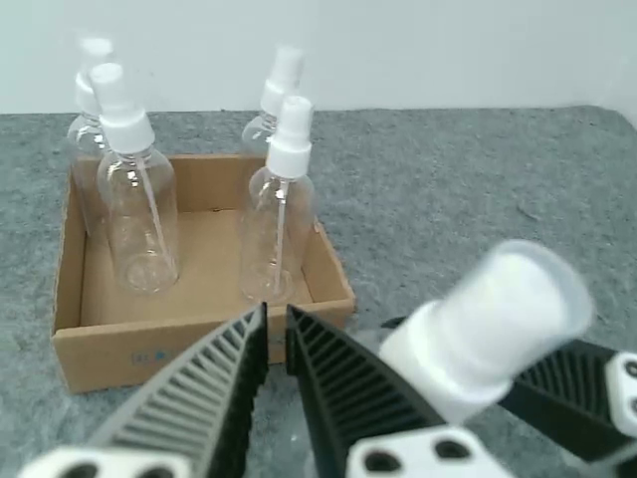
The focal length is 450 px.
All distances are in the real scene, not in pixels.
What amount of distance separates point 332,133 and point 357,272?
228mm

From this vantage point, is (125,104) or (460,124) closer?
(125,104)

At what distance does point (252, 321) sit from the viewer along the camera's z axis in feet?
0.40

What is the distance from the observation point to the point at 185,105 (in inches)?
23.10

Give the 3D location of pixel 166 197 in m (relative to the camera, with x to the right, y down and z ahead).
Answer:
(-0.113, -0.036, 0.334)

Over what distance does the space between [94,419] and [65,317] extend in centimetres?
7.3

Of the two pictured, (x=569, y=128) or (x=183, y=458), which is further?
(x=569, y=128)

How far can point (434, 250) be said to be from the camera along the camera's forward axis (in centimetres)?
46.1

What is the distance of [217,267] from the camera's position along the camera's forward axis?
41.1 centimetres

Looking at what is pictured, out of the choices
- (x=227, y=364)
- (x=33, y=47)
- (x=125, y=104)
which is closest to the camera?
(x=227, y=364)

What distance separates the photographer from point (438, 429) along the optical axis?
81mm

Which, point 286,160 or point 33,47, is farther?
point 33,47

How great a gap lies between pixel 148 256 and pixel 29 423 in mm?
138

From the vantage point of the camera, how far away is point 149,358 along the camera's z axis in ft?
1.00

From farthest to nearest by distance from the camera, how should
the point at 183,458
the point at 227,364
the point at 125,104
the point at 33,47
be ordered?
the point at 33,47
the point at 125,104
the point at 227,364
the point at 183,458

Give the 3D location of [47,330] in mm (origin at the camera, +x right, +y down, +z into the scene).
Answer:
(-204, 63, 339)

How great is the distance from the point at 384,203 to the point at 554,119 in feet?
1.15

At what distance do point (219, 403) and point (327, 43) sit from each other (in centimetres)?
58.2

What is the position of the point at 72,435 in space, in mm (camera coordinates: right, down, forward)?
(-159, 122, 290)

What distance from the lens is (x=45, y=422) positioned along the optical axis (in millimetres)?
293

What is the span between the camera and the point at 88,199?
1.240ft

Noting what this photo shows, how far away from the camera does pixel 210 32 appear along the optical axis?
539 mm

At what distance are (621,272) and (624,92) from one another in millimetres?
417
